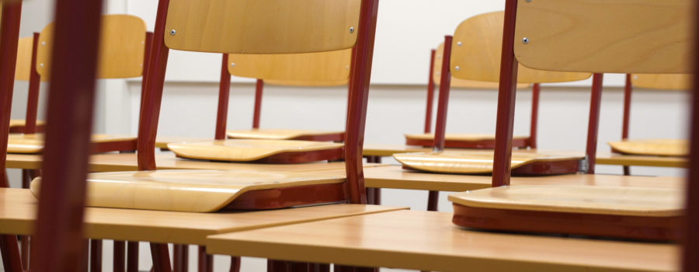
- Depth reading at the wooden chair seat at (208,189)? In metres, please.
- Looks like 2.05 m.
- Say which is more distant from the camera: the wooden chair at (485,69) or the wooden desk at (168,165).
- The farther one is the wooden chair.
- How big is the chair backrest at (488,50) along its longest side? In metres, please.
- Around 0.40 m, longest side.
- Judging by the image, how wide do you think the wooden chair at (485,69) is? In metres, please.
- About 0.44 m, judging by the image.
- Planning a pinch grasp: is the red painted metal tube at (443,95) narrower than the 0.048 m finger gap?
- yes
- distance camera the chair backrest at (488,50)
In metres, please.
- 3.46 m, roughly.
